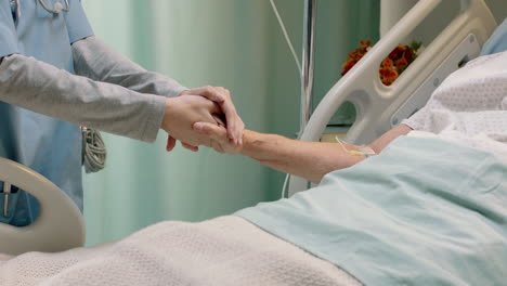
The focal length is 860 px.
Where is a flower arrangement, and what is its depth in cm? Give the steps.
Location: (387, 64)
Endpoints: (341, 65), (416, 56)
Apparent size = √((416 − 341)² + (65 − 56)²) = 76 px
Real size ≈ 21.0 cm
Distance from the camera = focal length × real size / apparent size = 860 × 21.0 / 76 = 237.6 cm
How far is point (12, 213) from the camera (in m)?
1.752
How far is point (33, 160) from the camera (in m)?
1.829
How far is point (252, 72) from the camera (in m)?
3.078
